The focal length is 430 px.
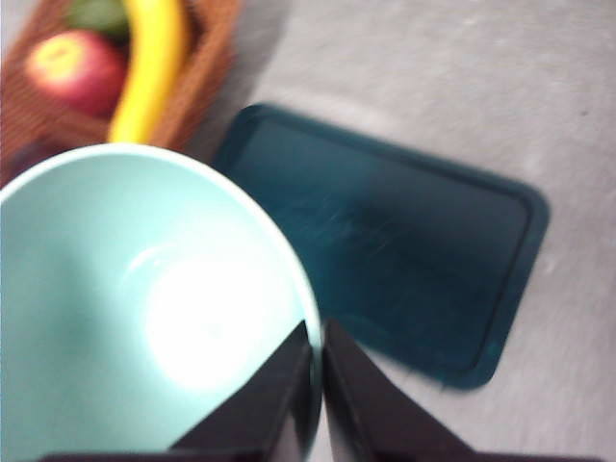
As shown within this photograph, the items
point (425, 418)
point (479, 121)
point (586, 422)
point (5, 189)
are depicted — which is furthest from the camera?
point (479, 121)

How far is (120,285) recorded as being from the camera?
0.166 metres

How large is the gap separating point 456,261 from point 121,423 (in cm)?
24.3

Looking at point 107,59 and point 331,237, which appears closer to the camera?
point 331,237

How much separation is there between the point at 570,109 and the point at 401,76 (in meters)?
0.133

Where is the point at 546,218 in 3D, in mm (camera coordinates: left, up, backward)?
(-166, 9, -314)

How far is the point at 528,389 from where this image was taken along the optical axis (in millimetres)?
292

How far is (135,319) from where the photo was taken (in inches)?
6.61

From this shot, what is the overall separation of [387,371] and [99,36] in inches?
14.40

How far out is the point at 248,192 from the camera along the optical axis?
0.371m

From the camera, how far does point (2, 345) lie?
0.142 metres

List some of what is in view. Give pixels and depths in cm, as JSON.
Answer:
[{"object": "pale green bowl", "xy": [144, 309], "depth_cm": 16.8}]

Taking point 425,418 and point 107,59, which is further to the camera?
point 107,59

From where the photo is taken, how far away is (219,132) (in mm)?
394

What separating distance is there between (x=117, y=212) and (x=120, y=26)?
304 mm

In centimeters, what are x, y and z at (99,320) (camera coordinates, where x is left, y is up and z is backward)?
(8.2, -3.4, -16.5)

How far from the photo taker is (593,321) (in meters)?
0.295

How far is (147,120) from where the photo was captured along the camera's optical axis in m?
0.349
